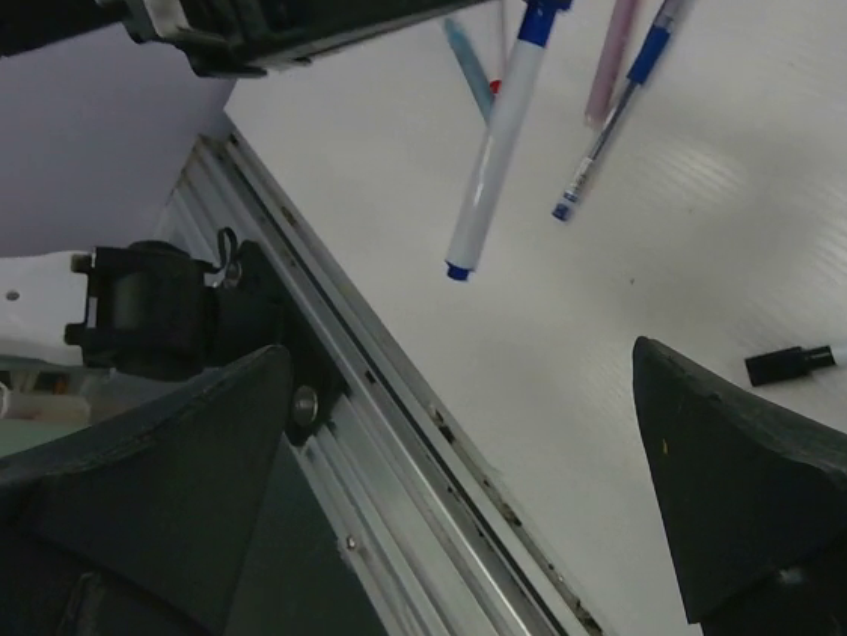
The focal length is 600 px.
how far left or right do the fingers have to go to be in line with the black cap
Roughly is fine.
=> right: 0.13 m
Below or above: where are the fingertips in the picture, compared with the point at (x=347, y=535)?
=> above
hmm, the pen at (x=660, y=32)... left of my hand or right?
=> right
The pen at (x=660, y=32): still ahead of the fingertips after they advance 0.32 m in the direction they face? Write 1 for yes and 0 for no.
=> 0
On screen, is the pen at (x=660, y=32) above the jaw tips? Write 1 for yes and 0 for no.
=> 1
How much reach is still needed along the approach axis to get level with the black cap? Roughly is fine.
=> 0.05 m
